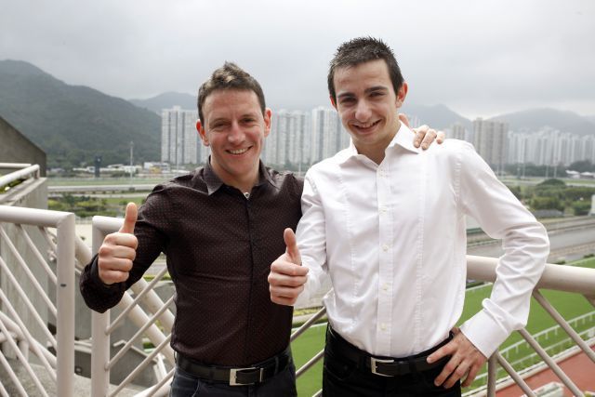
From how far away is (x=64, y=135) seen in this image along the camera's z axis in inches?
891

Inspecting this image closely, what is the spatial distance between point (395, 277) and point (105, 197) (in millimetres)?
22376

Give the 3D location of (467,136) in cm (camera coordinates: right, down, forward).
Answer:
(949, -348, 2725)

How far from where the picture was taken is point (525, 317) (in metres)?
1.12

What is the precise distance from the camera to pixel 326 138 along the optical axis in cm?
2052

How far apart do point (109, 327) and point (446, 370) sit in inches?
47.4

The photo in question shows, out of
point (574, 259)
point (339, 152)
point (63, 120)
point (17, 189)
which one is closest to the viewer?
point (339, 152)

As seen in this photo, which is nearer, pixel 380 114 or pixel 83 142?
pixel 380 114

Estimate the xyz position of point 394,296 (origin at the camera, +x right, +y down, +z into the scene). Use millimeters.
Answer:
(227, 228, 1139)

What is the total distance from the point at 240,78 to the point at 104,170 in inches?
793

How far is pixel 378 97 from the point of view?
1237 millimetres

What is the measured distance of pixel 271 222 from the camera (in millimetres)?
1268

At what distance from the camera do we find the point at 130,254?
3.68 feet

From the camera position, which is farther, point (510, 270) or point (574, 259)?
point (574, 259)

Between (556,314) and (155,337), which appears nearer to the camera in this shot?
(556,314)

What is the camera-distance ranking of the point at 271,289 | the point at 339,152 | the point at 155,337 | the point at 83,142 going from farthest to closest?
the point at 83,142, the point at 155,337, the point at 339,152, the point at 271,289

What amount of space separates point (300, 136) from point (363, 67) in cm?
2222

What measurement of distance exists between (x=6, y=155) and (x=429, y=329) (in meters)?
11.6

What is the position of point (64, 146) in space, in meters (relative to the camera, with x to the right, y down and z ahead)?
(-8.72, -1.95, 18.23)

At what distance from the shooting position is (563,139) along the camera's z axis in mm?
45969

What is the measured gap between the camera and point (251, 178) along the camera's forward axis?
131 cm

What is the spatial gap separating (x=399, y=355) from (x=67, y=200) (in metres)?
29.0

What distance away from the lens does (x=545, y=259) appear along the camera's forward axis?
1.11 meters
